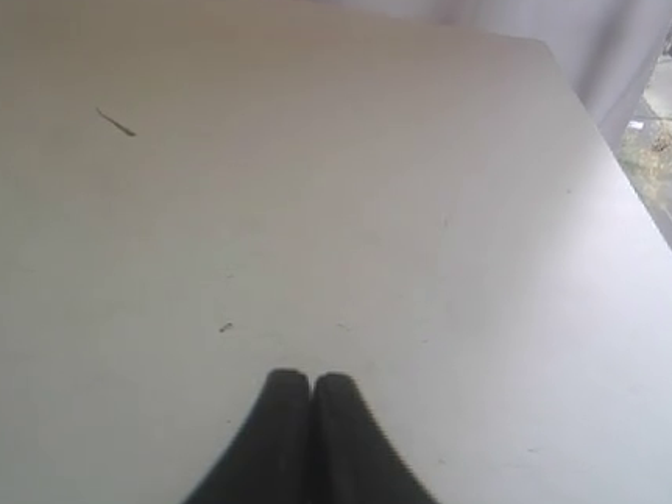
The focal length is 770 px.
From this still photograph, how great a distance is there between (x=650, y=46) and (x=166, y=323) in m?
0.552

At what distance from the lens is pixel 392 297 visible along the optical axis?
13.67 inches

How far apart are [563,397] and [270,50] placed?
332 millimetres

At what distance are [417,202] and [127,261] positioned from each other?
0.162 m

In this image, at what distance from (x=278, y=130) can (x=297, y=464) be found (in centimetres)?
37.5

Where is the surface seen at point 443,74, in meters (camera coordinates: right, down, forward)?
(0.079, -0.130, 0.562)

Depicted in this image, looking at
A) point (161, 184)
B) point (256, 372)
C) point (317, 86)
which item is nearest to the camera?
point (256, 372)

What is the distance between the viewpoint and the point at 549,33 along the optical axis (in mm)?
679

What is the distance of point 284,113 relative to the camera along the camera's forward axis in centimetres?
47.1

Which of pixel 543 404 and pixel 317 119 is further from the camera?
pixel 317 119

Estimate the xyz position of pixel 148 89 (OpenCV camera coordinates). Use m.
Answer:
(-0.114, -0.099, 0.463)

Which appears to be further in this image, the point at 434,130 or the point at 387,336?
the point at 434,130

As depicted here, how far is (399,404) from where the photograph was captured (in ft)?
0.971

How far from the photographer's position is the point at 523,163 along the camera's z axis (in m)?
0.474

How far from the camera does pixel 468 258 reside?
1.256ft

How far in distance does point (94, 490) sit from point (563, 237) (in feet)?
0.894

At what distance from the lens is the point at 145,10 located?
562 millimetres

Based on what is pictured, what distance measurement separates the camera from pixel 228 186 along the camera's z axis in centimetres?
39.4

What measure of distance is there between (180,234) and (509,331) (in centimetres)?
15.5

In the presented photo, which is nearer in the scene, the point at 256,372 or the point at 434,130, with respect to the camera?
the point at 256,372

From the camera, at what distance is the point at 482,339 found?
33.6cm

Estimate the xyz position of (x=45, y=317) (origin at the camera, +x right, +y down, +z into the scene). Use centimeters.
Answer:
(-11.3, 2.5, 29.8)

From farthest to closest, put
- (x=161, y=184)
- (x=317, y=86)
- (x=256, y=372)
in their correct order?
(x=317, y=86)
(x=161, y=184)
(x=256, y=372)
